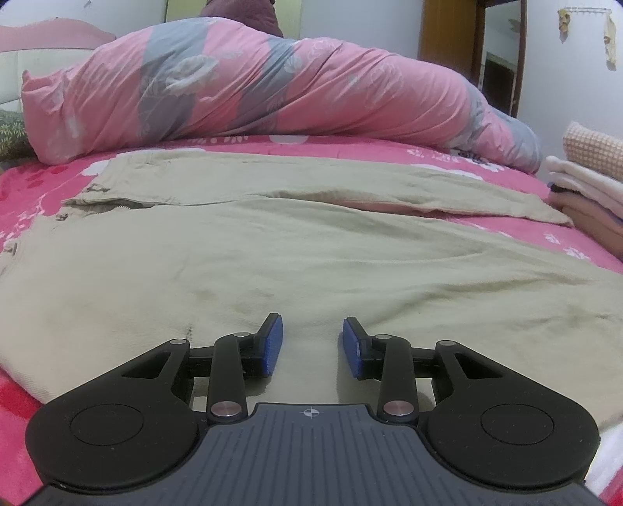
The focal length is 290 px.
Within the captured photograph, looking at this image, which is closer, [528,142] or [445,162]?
[445,162]

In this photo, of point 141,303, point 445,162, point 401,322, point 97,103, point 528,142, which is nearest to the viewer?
point 141,303

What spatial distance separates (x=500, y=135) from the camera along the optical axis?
0.790m

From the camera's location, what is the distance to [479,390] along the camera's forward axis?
6.2 centimetres

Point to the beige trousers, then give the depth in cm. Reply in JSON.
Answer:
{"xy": [296, 265], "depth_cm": 19.6}

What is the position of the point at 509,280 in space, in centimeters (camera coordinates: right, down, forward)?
(16.6, 2.0, 20.7)

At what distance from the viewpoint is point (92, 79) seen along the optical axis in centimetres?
37.7

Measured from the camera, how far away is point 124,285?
148mm

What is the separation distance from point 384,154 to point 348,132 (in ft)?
0.450

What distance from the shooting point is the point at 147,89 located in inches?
17.41

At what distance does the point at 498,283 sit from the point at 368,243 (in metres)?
0.114

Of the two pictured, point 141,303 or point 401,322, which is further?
point 401,322

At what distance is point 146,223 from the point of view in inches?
8.41

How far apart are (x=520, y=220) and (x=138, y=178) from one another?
56.4 cm

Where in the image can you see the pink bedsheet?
[35, 183]

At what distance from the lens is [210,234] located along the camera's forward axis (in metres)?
0.212

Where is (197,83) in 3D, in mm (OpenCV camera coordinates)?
(-230, -346, 477)

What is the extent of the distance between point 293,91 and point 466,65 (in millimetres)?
2378

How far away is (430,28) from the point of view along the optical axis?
64.57 inches
